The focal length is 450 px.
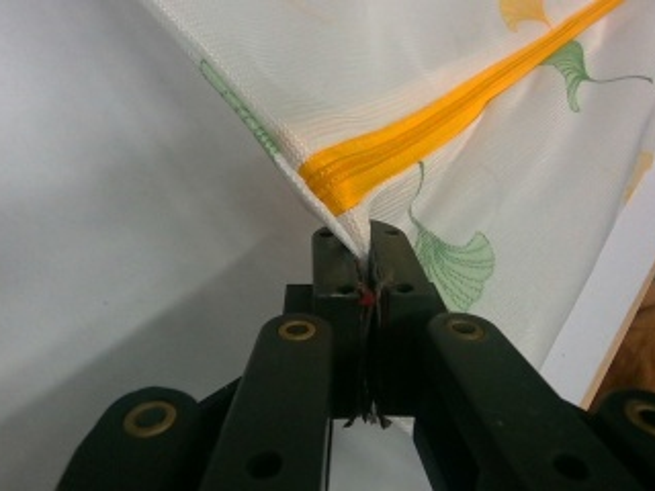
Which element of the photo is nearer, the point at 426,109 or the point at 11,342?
the point at 11,342

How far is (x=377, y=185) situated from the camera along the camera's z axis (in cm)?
16.2

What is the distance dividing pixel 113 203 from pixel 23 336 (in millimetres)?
43

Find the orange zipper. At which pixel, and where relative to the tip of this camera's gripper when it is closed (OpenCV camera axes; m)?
(412,140), offset (0.027, -0.049, 0.062)

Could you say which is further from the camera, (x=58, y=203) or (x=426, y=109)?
(x=426, y=109)

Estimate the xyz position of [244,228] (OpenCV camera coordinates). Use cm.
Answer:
(-2.7, -0.6, 14.6)

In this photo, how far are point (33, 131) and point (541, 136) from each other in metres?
0.211

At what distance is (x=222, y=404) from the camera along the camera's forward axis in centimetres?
6.6

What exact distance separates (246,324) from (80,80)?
0.295ft

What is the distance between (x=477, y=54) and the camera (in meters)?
0.215

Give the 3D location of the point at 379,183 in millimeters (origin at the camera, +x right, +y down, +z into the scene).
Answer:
(19, -23, 162)

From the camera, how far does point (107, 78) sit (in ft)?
0.446

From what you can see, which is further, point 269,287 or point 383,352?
point 269,287

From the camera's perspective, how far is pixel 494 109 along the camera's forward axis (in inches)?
8.34

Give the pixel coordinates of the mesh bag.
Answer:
[451,113]

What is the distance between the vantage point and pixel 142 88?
141mm

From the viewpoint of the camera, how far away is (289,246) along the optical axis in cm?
14.8

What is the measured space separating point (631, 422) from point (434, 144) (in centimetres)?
14.3

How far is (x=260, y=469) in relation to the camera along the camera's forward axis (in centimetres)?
5.0
